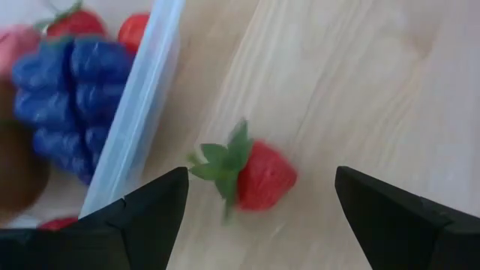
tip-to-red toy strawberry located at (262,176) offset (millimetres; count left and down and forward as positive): 2, -8, -12
